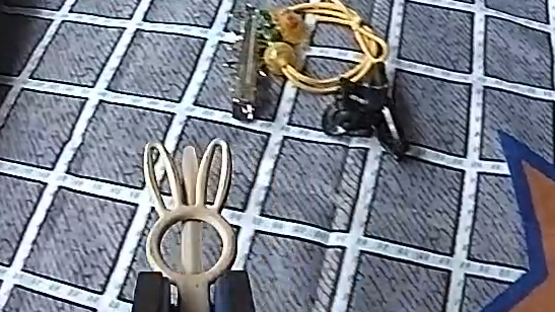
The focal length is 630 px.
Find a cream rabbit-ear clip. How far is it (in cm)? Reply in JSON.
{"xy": [191, 221], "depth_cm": 13.6}
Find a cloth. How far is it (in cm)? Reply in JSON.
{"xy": [407, 256], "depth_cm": 20.7}
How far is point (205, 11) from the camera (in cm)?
28.4
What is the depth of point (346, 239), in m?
0.21
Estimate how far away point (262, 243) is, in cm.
21.7
